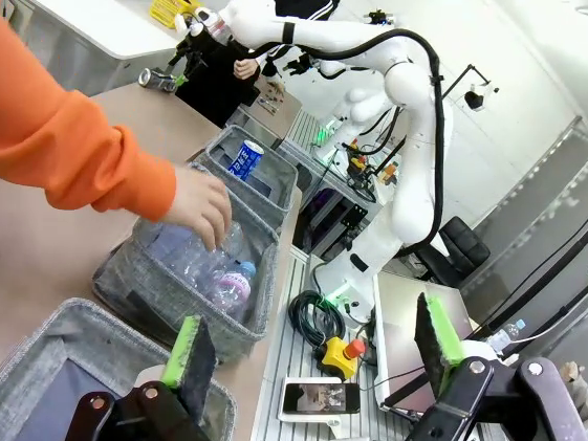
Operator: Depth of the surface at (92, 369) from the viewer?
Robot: approx. 0.371 m
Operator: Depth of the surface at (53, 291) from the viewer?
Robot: approx. 0.412 m
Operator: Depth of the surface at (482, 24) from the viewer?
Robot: approx. 2.639 m
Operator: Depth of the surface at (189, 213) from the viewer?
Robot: approx. 0.422 m
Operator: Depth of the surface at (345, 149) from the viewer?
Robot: approx. 2.028 m
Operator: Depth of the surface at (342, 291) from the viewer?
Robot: approx. 1.013 m
